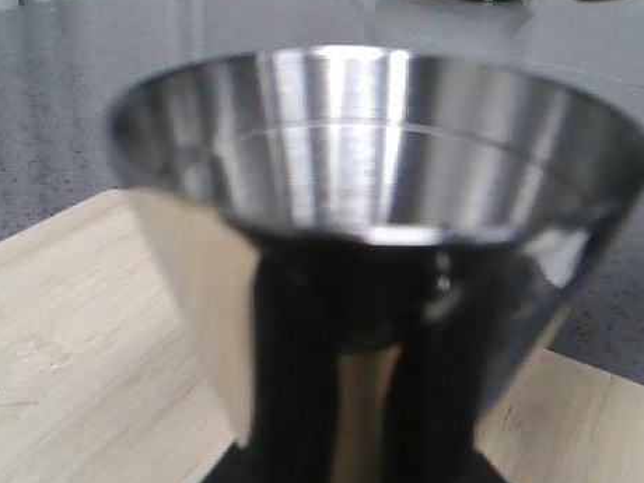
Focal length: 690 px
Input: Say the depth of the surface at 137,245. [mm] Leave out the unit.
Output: 297
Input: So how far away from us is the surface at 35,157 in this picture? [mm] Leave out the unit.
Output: 397
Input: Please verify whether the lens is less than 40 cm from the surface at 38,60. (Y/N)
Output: N
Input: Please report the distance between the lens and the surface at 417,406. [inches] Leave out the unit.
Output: 2.5
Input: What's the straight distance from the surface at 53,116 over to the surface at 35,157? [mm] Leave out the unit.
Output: 59
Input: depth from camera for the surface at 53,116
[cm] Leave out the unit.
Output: 44.6
